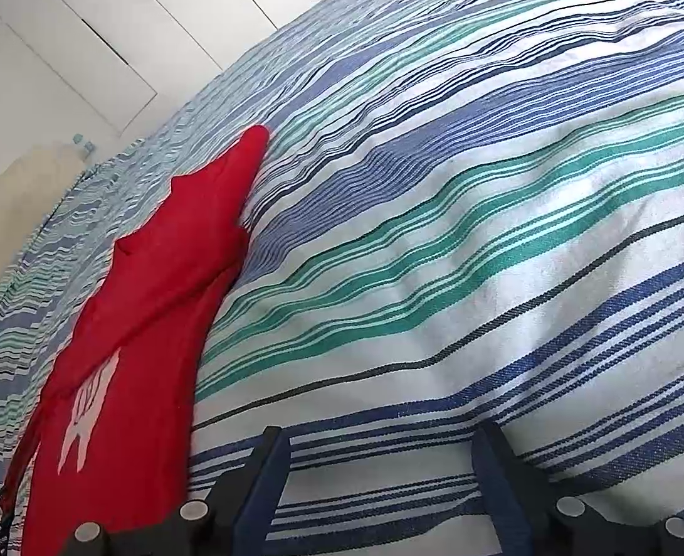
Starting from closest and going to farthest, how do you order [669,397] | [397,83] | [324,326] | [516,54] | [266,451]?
[669,397]
[266,451]
[324,326]
[516,54]
[397,83]

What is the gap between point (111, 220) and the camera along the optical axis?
2.326 feet

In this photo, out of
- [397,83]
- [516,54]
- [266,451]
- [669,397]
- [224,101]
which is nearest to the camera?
[669,397]

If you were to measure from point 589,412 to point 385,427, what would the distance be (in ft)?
0.175

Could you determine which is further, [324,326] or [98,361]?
[98,361]

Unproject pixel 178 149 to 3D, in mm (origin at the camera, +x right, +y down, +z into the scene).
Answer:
(-315, -253, 666)

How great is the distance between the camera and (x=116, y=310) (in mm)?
313

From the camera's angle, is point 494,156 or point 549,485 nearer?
point 549,485

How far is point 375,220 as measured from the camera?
15.6 cm

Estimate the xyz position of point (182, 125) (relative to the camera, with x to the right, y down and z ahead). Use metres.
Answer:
(-0.419, -0.406, 0.890)

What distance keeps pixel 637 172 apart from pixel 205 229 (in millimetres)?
257

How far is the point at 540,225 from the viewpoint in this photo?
10.6 cm

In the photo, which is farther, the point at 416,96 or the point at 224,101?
the point at 224,101

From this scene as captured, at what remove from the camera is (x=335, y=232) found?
16.8 centimetres

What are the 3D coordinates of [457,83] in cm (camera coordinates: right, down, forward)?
(6.2, -11.2, 19.1)

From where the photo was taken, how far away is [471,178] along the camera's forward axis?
0.448 feet

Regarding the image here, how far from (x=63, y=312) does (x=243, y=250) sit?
589 mm

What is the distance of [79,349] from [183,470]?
12.35 inches

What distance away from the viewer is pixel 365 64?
0.969 feet

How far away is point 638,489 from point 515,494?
3.0cm

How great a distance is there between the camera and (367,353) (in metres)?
0.116

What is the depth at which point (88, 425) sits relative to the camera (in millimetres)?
227

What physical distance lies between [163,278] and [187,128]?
0.674 meters
